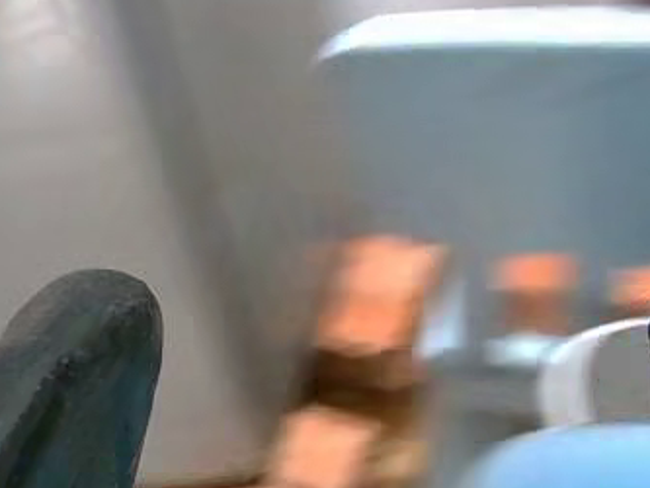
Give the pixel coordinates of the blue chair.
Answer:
(643,131)

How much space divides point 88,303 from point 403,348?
2.638ft

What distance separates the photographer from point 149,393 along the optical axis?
0.326 feet

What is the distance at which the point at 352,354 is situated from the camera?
875 mm

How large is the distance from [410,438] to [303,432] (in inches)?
6.60

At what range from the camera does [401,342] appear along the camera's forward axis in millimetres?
873

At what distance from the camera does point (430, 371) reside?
0.735 metres

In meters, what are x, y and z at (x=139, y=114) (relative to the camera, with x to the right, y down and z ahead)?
(-0.112, -0.078, 0.479)

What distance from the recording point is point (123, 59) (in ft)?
1.502

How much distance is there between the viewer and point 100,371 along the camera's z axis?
0.261 ft

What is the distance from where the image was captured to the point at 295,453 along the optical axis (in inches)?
30.85

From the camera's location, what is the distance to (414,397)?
0.910 meters

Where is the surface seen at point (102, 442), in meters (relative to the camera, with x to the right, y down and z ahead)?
(-0.023, 0.021, 0.081)
